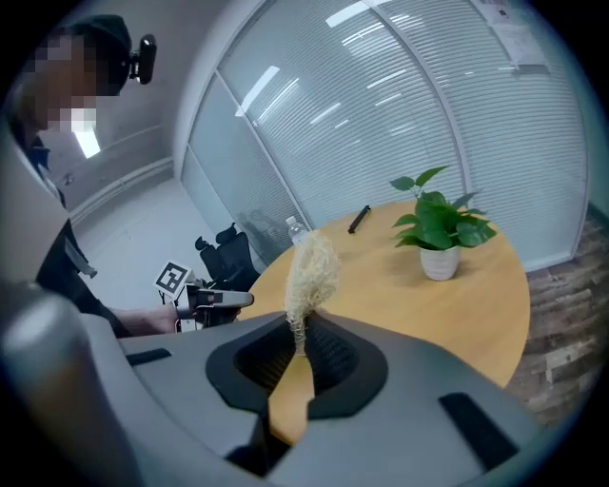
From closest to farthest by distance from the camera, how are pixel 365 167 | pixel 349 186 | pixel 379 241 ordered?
pixel 379 241
pixel 365 167
pixel 349 186

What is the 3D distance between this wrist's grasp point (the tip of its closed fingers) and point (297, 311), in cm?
1.4

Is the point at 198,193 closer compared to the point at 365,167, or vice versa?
the point at 365,167

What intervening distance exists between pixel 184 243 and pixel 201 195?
104.7 cm

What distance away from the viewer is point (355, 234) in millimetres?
641

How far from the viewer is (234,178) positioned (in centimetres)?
140.3

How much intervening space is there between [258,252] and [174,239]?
1.852 meters

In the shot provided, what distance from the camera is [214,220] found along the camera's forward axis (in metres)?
2.284

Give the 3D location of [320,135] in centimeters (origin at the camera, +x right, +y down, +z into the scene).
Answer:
(9.3, -63.5, 75.3)

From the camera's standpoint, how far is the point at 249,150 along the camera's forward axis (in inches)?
43.08

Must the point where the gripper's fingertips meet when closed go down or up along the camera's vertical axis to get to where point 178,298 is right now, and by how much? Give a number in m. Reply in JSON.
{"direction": "down", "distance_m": 0.046}

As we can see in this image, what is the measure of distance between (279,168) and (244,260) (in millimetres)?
968

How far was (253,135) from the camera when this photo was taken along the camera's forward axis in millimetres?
984

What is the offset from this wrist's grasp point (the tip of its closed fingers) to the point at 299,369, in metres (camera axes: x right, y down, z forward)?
(-0.005, 0.237, 0.151)

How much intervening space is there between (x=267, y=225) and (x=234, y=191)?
0.580m

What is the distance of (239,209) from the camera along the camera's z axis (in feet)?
5.513

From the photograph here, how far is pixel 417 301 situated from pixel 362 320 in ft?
0.417

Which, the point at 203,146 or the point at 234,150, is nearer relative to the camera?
the point at 234,150

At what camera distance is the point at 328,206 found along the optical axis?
100.9 cm

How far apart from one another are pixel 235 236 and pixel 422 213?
1577 millimetres

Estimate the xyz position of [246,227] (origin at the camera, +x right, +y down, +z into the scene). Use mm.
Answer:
(-762, -166, 1810)

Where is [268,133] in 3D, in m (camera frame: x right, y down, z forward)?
(-0.269, -0.800, 0.913)

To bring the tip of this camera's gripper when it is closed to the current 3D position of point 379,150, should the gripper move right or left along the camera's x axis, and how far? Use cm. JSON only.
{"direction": "right", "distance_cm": 40.1}

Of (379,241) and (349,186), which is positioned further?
(349,186)

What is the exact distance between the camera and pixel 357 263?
0.459 meters

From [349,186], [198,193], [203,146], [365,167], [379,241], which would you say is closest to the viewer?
[379,241]

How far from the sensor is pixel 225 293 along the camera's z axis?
0.786 ft
